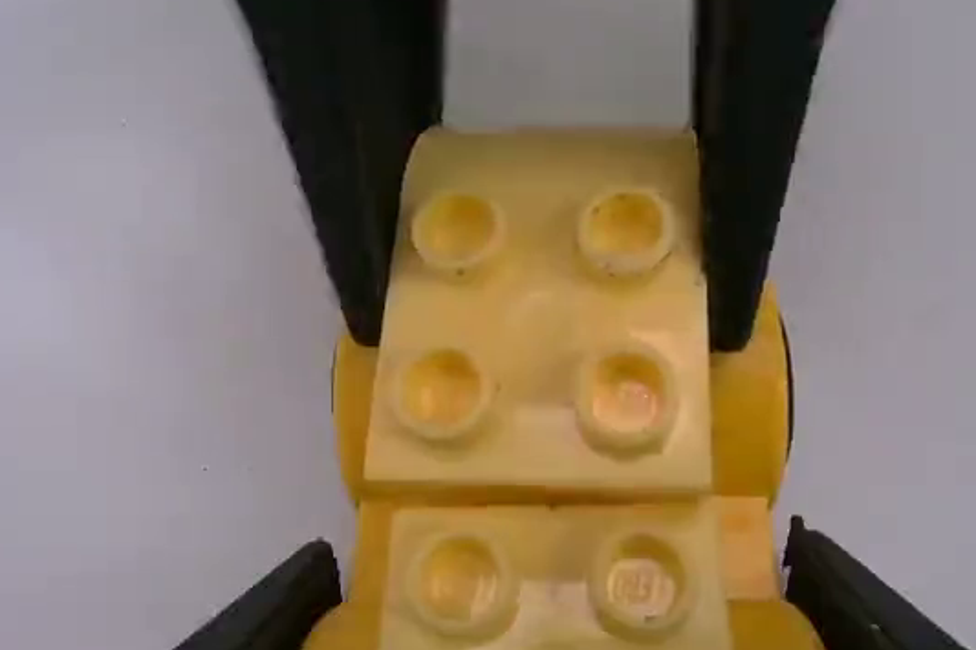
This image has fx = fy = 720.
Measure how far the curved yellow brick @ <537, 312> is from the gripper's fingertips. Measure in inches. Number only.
1.7
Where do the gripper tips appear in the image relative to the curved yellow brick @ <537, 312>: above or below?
below
